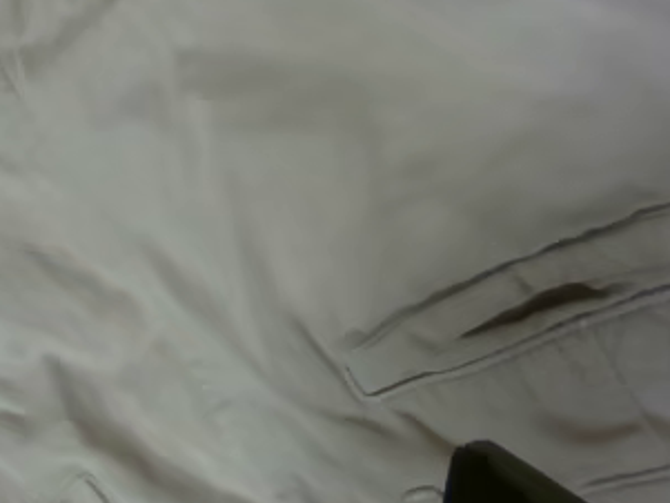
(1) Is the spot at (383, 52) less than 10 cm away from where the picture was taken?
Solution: no
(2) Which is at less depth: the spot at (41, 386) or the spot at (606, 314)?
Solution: spot at (606, 314)
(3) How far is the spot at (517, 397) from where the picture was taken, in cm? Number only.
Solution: 26.1
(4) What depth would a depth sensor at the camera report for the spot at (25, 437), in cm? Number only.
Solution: 30.8
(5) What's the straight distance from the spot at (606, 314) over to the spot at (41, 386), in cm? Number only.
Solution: 22.2
